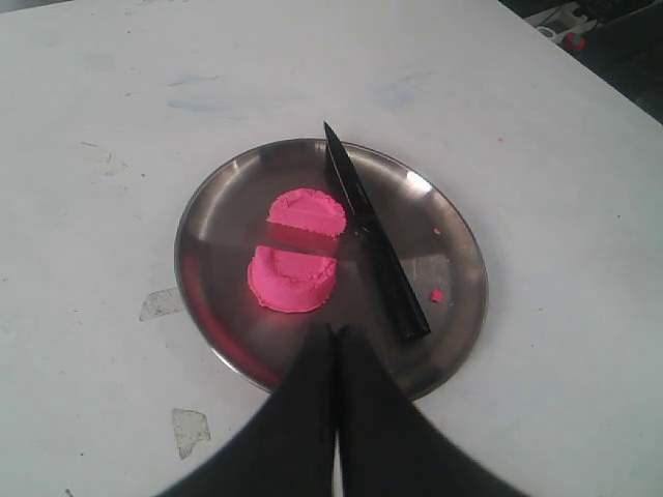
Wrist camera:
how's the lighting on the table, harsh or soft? soft and fairly even
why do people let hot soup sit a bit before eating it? So it cools down enough not to burn their mouth.
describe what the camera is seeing A round metal plate on a worn white table holds two bright pink pieces and a black knife, with the dark gripper in the foreground.
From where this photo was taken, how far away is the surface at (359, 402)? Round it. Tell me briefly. The distance from the camera to the surface at (359, 402) is 8cm.
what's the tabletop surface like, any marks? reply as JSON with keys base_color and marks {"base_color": "white", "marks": "scuffs and grey worn patches"}
